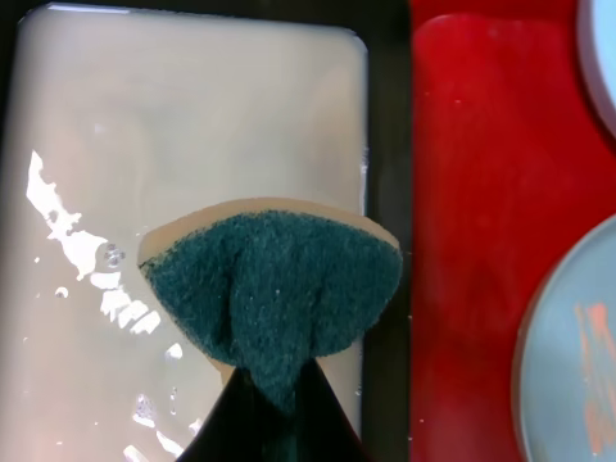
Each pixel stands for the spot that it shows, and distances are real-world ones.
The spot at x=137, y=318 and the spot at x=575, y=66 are 25 centimetres apart.
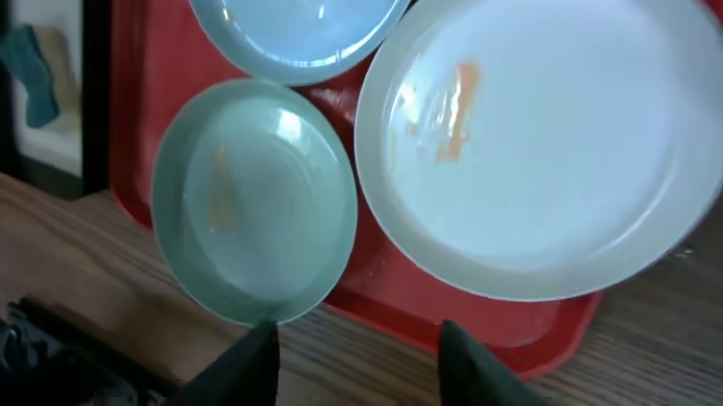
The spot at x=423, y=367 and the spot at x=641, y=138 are 21 centimetres apart.
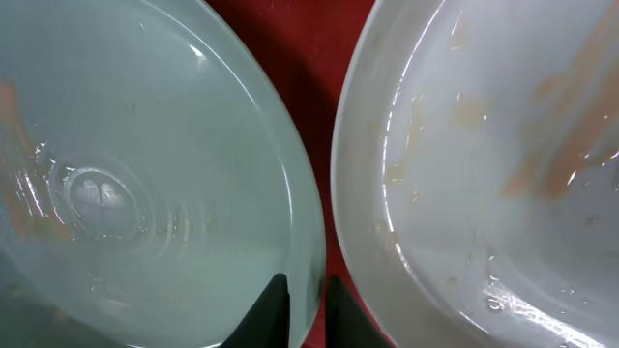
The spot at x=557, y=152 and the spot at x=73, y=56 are 15 centimetres apart.
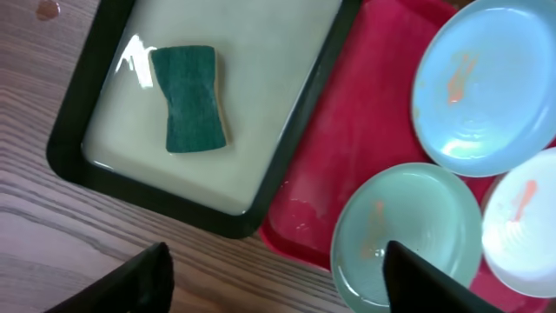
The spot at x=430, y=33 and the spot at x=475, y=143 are 13 centimetres apart.
